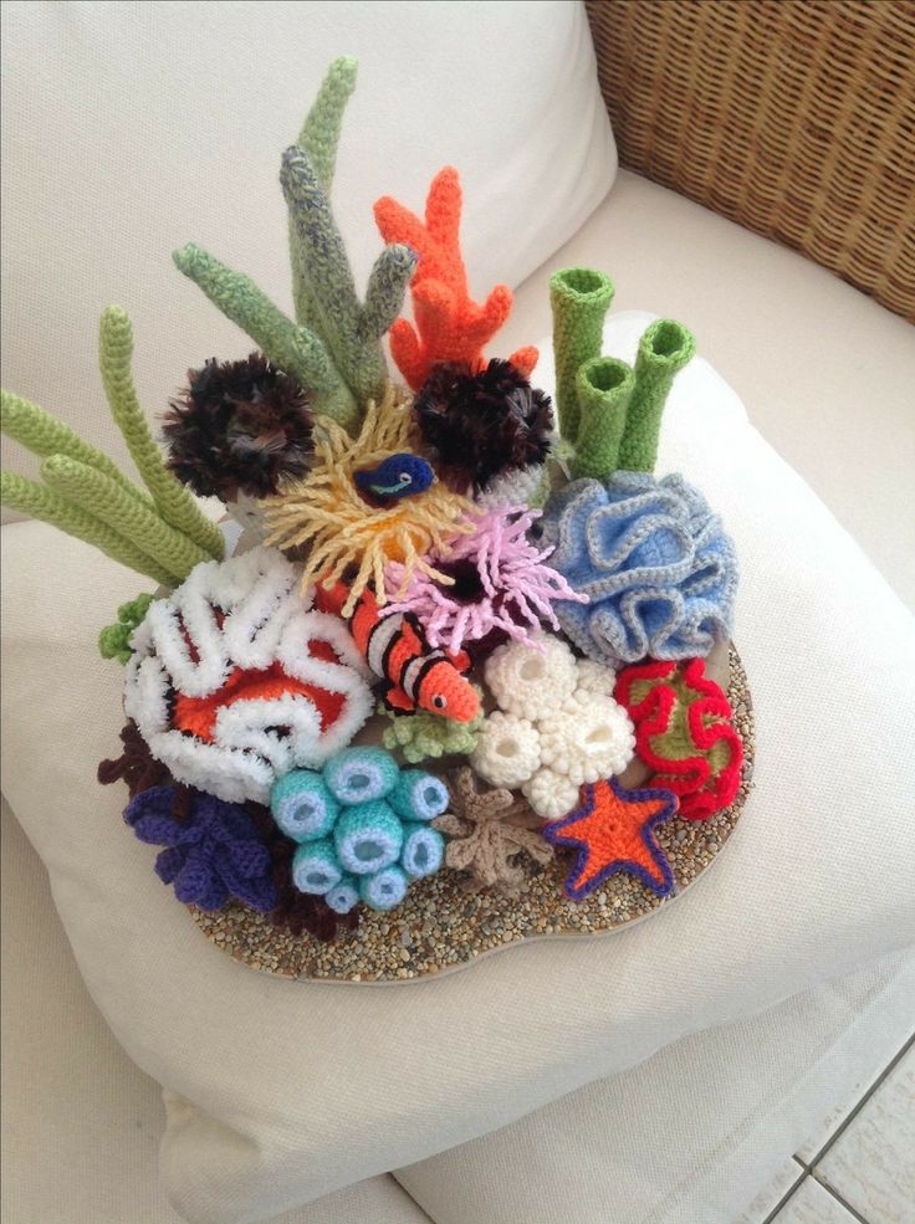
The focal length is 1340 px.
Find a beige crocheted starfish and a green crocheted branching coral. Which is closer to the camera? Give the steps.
Beige crocheted starfish: pixel (490, 834), depth ~ 91.6 cm
Green crocheted branching coral: pixel (316, 276), depth ~ 80.9 cm
Depths: 80.9 < 91.6
Closer to the camera: green crocheted branching coral
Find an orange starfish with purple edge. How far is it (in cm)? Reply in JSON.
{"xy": [616, 836], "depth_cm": 93.2}
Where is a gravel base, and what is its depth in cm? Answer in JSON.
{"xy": [484, 918], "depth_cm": 95.7}
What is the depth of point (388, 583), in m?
0.876
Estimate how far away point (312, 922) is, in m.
0.923
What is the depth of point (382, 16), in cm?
125.3
